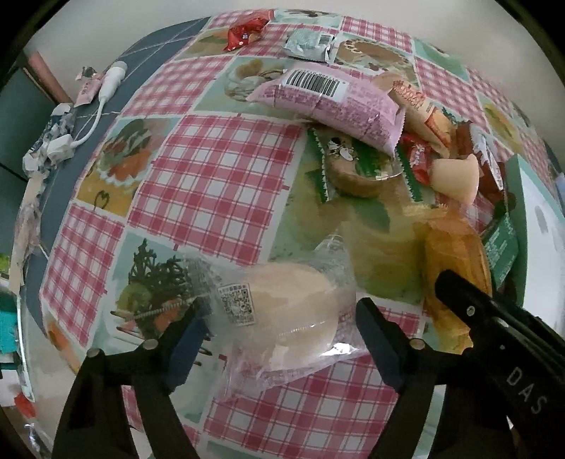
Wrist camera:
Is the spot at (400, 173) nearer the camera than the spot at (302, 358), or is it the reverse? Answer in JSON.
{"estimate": "spot at (302, 358)"}

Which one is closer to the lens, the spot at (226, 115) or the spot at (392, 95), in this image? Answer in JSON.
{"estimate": "spot at (392, 95)"}

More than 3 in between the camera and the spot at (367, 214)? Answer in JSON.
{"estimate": true}

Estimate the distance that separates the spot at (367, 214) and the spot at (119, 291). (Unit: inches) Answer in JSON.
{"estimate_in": 7.8}

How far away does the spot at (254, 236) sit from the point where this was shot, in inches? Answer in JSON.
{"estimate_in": 5.6}

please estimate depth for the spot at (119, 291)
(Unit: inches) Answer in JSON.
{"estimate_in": 5.3}

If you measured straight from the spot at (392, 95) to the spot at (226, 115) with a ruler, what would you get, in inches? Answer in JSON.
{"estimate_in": 5.8}

